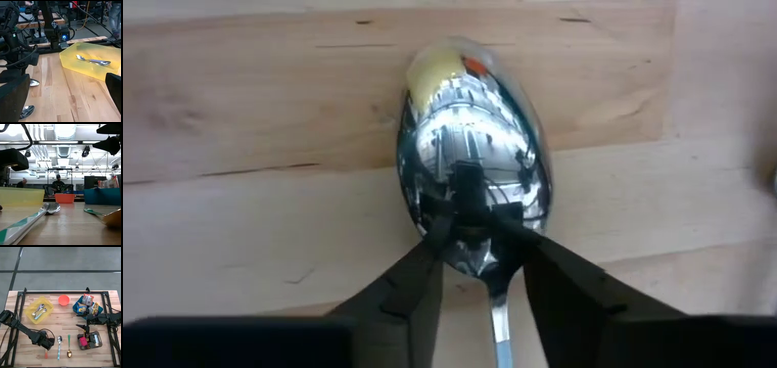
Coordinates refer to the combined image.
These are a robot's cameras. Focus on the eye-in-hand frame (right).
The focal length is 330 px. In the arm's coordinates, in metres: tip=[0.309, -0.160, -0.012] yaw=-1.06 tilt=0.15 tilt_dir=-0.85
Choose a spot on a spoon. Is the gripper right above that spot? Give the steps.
Spoon: at (472, 208)
Spot straight below the gripper: (483, 245)
Offset right in the image ~ -0.008 m
Offset up in the image ~ 0.019 m
Image right, in the arm's axes = (cos(yaw), sin(yaw)) = (cos(-1.06), sin(-1.06)) = (0.489, -0.872)
Image up, in the arm's axes = (-sin(yaw), cos(yaw)) = (0.872, 0.489)
Move = offset right * image right + offset up * image up = -0.008 * (0.489, -0.872) + 0.019 * (0.872, 0.489) = (0.013, 0.016) m
New position = tip + move = (0.309, -0.160) + (0.013, 0.016) = (0.322, -0.144) m
Length of the move = sqrt(0.013**2 + 0.016**2) = 0.021 m
Lined up (within 0.02 m)? 0.021 >= 0.02, so no
